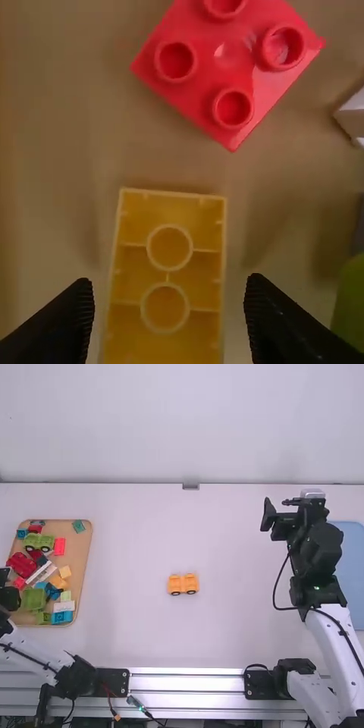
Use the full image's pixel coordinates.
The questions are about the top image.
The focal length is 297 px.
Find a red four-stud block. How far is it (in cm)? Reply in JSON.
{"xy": [227, 65], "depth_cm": 6.9}
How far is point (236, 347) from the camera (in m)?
0.12
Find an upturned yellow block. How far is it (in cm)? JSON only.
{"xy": [169, 285], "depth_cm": 8.5}
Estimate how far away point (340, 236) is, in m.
0.10
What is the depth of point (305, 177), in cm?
9.6
